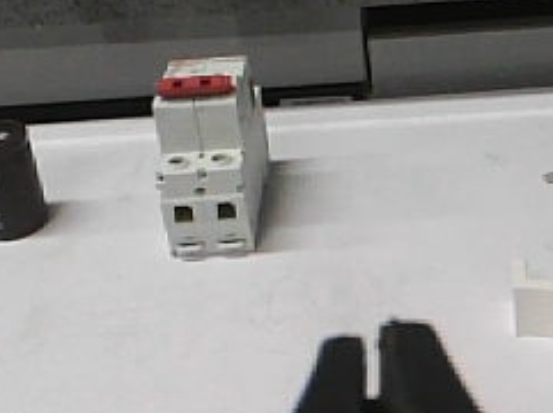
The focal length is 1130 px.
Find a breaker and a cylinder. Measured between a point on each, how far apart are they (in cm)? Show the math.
Breaker: pixel (207, 99), depth ≈ 46.2 cm
Cylinder: pixel (3, 186), depth ≈ 49.2 cm
Gap in the image plane ≈ 10.0 cm
Depth gap = 49.2 - 46.2 = 3.0 cm
Total distance = √(gap in the image plane² + depth gap²) = √(10.0² + 3.0²) = 10.4 cm
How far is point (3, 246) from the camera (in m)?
0.501
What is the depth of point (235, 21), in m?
0.576
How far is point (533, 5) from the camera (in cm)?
58.7
